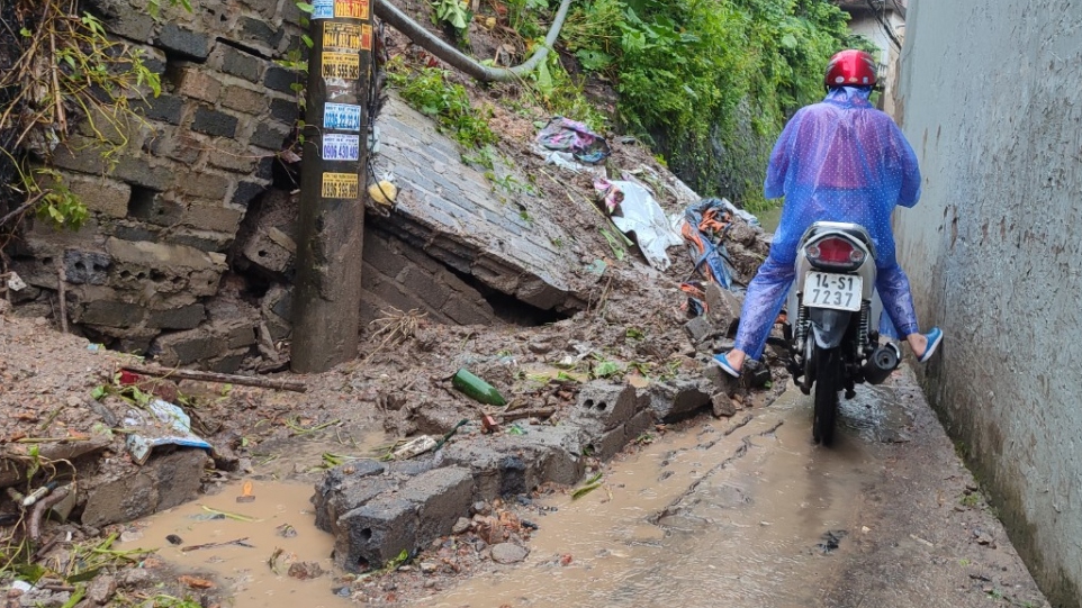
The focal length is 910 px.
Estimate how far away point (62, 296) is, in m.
3.607
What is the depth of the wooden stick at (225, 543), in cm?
279.0
